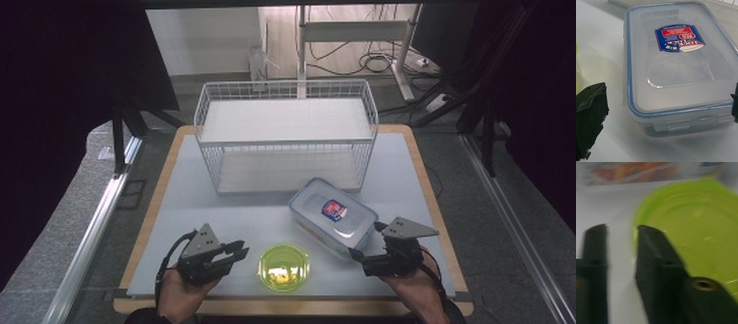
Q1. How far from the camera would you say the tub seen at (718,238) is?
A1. ~18.6 cm

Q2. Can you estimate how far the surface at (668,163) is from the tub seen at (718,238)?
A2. ~11.3 cm

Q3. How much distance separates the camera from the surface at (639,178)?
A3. ~27.0 cm

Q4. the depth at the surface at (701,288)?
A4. ~8.0 cm

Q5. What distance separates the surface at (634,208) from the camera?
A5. ~26.5 cm

